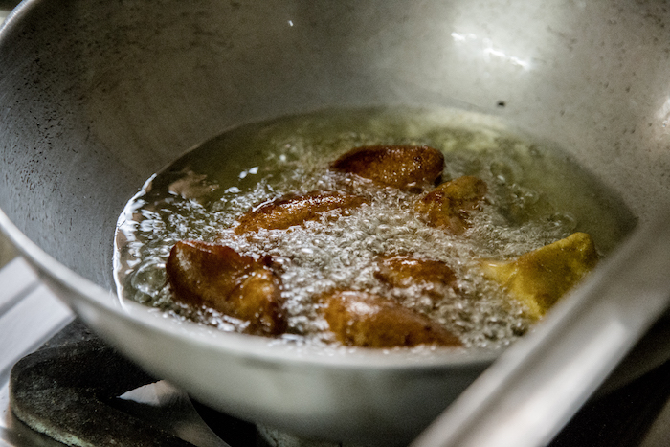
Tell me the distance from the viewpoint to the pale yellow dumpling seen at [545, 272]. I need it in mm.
474 mm

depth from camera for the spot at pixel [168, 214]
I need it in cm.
56 cm

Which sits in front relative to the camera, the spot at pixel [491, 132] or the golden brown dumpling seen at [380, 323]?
the golden brown dumpling seen at [380, 323]

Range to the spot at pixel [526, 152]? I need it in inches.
25 in

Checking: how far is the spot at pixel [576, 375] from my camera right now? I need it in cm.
32 cm

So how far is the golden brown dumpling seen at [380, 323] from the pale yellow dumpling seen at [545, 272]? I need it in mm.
103 mm

